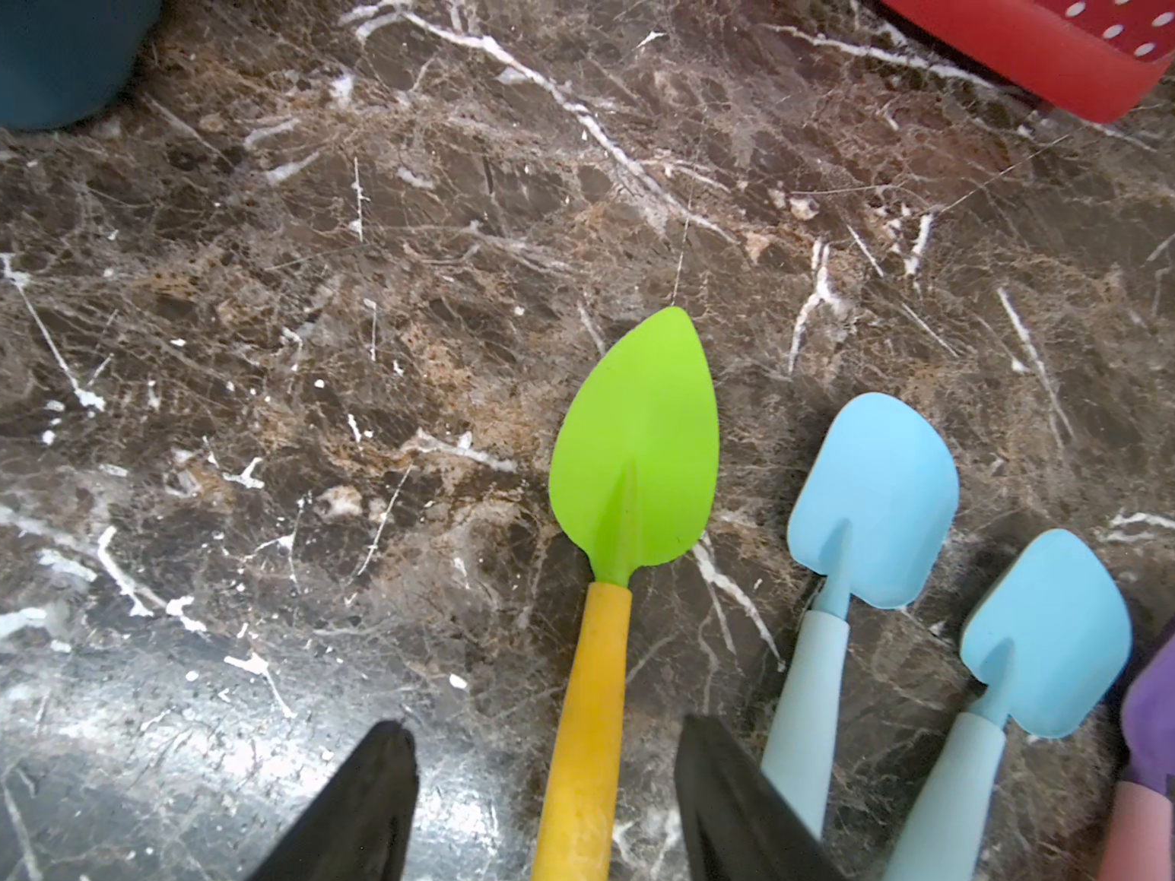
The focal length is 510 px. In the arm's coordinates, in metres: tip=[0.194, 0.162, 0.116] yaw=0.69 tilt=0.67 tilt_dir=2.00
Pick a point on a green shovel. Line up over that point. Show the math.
Green shovel: pixel (633, 470)
Where the gripper would land: (493, 645)
Offset right in the image ≈ 0.058 m
Offset up in the image ≈ 0.065 m
Image right, in the arm's axes = (cos(yaw), sin(yaw)) = (cos(0.69), sin(0.69)) = (0.771, 0.637)
Image up, in the arm's axes = (-sin(yaw), cos(yaw)) = (-0.637, 0.771)
Move = offset right × image right + offset up × image up = 0.058 × (0.771, 0.637) + 0.065 × (-0.637, 0.771) = (0.003, 0.087) m
New position = tip + move = (0.194, 0.162) + (0.003, 0.087) = (0.197, 0.249) m
Length of the move = √(0.003² + 0.087²) = 0.087 m
Lined up before moving (within 0.02 m)? 0.087 ≥ 0.02, so no
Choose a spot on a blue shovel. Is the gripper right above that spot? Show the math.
Blue shovel: pixel (876, 505)
Where the gripper would land: (493, 645)
Offset right in the image ≈ 0.167 m
Offset up in the image ≈ 0.053 m
Image right, in the arm's axes = (cos(yaw), sin(yaw)) = (cos(0.69), sin(0.69)) = (0.771, 0.637)
Image up, in the arm's axes = (-sin(yaw), cos(yaw)) = (-0.637, 0.771)
Move = offset right × image right + offset up × image up = 0.167 × (0.771, 0.637) + 0.053 × (-0.637, 0.771) = (0.095, 0.147) m
New position = tip + move = (0.194, 0.162) + (0.095, 0.147) = (0.289, 0.309) m
Length of the move = √(0.095² + 0.147²) = 0.175 m
Lined up (within 0.02 m)? 0.175 ≥ 0.02, so no
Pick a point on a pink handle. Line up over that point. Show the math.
Pink handle: pixel (1135, 879)
Where the gripper would land: (493, 645)
Offset right in the image ≈ 0.284 m
Offset up in the image ≈ -0.099 m
Image right, in the arm's axes = (cos(yaw), sin(yaw)) = (cos(0.69), sin(0.69)) = (0.771, 0.637)
Image up, in the arm's axes = (-sin(yaw), cos(yaw)) = (-0.637, 0.771)
Move = offset right × image right + offset up × image up = 0.284 × (0.771, 0.637) + (-0.099) × (-0.637, 0.771) = (0.282, 0.105) m
New position = tip + move = (0.194, 0.162) + (0.282, 0.105) = (0.476, 0.267) m
Length of the move = √(0.282² + 0.105²) = 0.301 m
Lined up before moving (within 0.02 m)? 0.301 ≥ 0.02, so no
